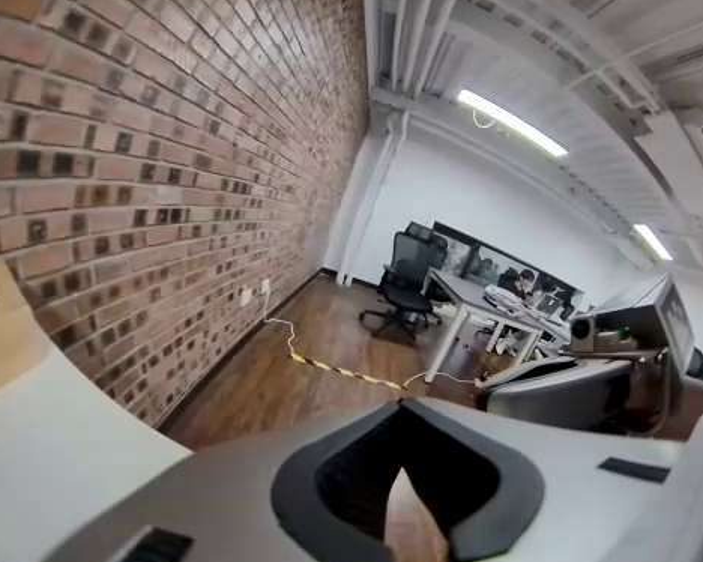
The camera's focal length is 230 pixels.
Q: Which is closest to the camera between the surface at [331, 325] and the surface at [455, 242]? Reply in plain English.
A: In this photo, of the surface at [331, 325] and the surface at [455, 242], the one closer to the camera is the surface at [331, 325].
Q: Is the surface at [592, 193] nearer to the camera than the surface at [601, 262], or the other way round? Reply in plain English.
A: Weighing the surface at [601, 262] against the surface at [592, 193] for camera distance, the nearer is the surface at [592, 193].
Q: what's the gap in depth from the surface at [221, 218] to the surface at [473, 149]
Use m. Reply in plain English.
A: Measured from the camera, the surface at [473, 149] sits behind the surface at [221, 218] by 1.65 m.
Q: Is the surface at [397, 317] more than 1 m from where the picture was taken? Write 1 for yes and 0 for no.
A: 1
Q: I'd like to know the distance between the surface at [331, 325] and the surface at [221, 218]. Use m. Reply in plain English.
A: The direct distance between the surface at [331, 325] and the surface at [221, 218] works out to 1.37 m.
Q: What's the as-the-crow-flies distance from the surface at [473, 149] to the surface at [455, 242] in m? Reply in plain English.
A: Going straight from the surface at [473, 149] to the surface at [455, 242] covers 1.33 m.
